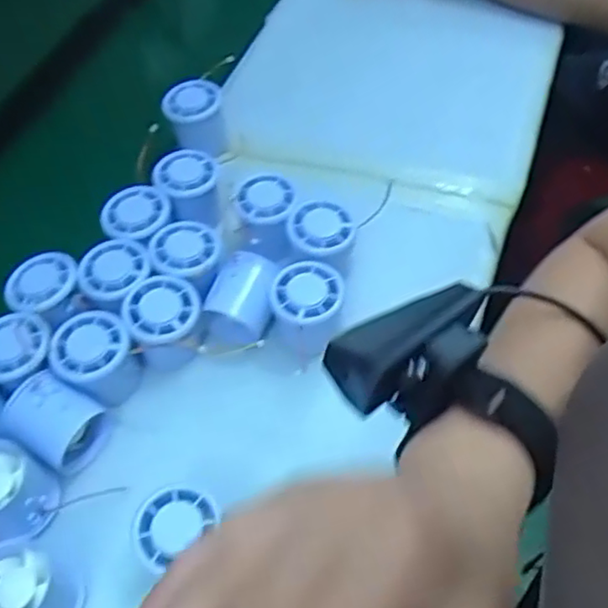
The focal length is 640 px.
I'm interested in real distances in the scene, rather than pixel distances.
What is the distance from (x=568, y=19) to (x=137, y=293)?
1.994 feet

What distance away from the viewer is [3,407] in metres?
0.449

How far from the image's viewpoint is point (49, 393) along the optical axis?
45.1 centimetres

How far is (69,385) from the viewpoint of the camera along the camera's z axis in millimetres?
456

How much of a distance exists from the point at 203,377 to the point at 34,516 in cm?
15.4

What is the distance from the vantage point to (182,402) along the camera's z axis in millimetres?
512

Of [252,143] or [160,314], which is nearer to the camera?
[160,314]

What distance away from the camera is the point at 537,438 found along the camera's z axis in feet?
0.767

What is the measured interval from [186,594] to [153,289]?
337 millimetres

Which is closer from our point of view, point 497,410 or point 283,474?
point 497,410

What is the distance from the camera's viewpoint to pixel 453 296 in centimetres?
27.0

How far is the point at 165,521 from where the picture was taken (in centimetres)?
39.5

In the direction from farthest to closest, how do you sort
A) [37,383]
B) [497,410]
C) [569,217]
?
[569,217], [37,383], [497,410]

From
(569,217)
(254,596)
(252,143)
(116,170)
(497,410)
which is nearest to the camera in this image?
(254,596)

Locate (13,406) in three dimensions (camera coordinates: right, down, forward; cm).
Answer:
(-20.3, 7.2, 44.9)

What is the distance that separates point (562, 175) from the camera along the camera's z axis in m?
0.970

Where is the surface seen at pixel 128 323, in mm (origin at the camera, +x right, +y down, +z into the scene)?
(-130, 15, 475)

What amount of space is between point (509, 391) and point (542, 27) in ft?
2.130

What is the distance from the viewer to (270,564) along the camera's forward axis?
168 mm

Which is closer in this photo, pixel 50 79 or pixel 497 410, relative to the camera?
pixel 497 410

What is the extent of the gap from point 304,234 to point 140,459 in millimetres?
220

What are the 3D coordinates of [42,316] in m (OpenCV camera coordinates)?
(-0.198, 0.009, 0.485)

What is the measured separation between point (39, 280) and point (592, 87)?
2.676 ft
